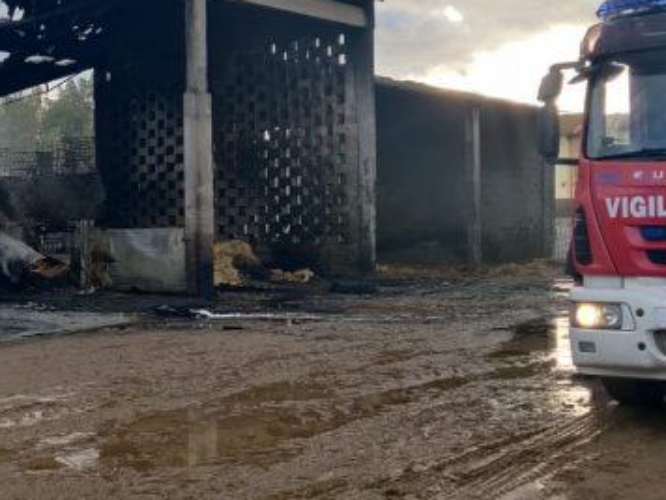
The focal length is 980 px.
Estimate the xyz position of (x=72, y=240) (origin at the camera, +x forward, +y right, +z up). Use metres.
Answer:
(18.27, -4.89, 0.18)

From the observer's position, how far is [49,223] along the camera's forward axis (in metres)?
20.1

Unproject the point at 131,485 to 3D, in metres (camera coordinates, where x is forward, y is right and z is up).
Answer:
(5.28, -1.07, -1.25)

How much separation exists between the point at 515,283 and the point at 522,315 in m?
5.14

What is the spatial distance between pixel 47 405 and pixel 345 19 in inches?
494

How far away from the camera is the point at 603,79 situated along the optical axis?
21.5 feet

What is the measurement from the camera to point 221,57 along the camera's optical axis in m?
19.3

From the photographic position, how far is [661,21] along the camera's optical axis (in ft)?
20.8

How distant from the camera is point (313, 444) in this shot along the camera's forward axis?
616 centimetres

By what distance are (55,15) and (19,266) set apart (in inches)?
187

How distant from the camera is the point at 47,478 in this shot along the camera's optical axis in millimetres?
5423

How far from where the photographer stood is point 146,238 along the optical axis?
16670mm

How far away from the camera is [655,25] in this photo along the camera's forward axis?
20.9 ft

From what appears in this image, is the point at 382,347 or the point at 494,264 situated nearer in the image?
the point at 382,347

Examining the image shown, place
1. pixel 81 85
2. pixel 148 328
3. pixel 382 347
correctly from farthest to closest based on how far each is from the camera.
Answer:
pixel 81 85 → pixel 148 328 → pixel 382 347

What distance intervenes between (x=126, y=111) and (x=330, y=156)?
4.20 metres

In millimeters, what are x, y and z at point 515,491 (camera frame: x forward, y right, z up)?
(5136, 930, -1228)

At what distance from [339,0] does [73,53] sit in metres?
5.37

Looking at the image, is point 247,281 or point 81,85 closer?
point 247,281

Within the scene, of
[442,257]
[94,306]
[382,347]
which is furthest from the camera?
[442,257]

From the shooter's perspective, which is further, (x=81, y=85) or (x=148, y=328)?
(x=81, y=85)

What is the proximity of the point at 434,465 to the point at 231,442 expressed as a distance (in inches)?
53.0

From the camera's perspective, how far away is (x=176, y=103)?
1836cm
